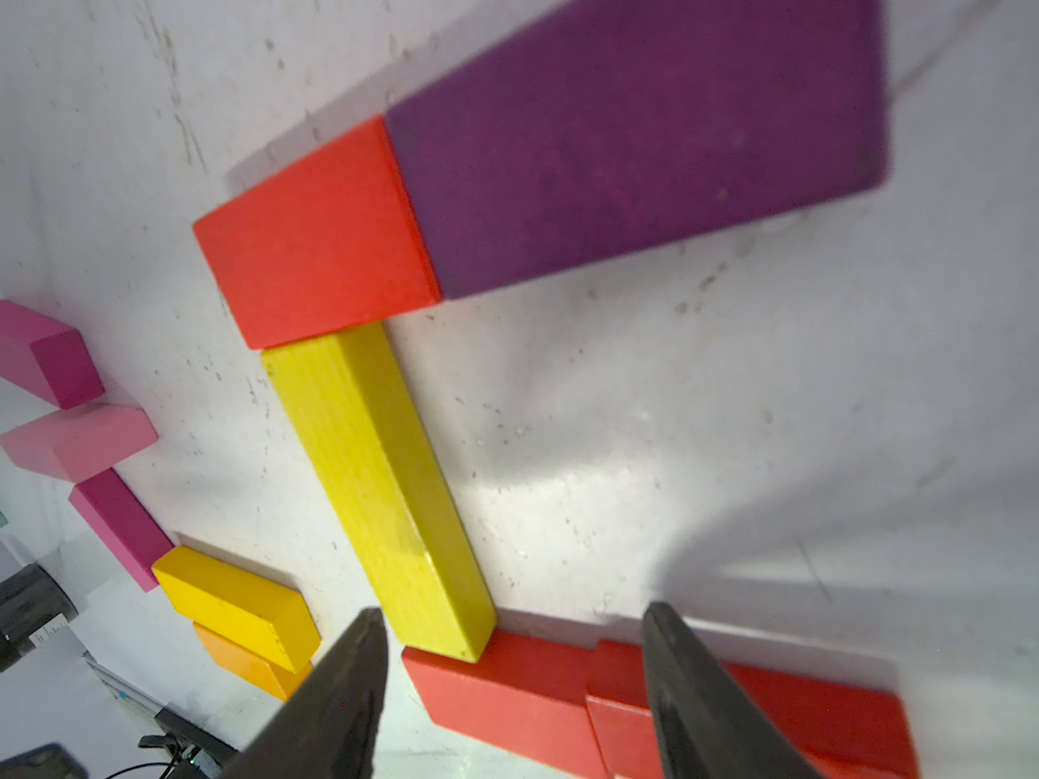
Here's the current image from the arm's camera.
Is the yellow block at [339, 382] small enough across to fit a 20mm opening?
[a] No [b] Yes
[a]
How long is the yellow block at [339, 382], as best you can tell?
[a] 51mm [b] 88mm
[b]
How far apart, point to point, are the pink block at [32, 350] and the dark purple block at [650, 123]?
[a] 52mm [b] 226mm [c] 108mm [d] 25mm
[b]
